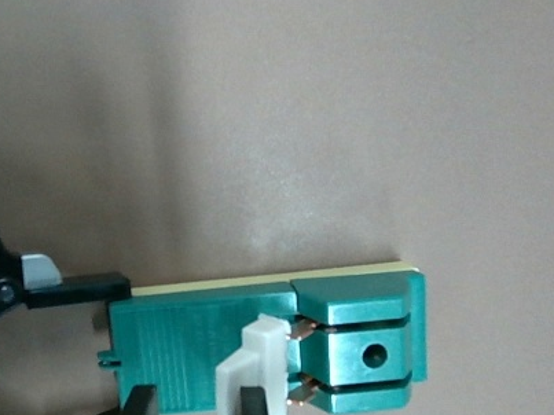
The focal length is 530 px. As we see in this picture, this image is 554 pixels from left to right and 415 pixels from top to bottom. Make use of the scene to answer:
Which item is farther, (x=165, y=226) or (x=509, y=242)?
(x=509, y=242)

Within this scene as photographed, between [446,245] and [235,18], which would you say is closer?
[235,18]

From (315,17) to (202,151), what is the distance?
71 mm

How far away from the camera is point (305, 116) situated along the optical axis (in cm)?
22.4

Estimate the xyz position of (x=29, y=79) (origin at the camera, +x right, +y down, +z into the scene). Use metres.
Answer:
(-0.098, -0.051, 0.204)

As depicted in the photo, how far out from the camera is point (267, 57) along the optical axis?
0.220 meters

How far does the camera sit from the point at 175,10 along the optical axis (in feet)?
0.697

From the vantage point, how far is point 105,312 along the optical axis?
21.3 cm

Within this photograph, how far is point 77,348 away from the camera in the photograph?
0.693ft

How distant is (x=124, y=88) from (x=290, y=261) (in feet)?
0.323

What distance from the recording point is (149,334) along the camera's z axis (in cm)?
18.9

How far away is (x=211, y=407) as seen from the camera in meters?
0.193

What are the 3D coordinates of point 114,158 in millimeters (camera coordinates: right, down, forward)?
(-66, -20, 211)

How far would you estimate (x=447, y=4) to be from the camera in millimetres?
232

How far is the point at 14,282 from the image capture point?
176mm

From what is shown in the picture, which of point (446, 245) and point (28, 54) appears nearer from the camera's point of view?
point (28, 54)

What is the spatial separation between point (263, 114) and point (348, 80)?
0.038 m

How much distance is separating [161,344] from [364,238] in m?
0.097

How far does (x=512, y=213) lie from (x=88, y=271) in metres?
0.184

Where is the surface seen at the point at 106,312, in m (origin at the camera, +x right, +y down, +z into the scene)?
(-0.066, 0.041, 0.198)

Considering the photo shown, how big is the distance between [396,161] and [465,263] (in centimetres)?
5.5
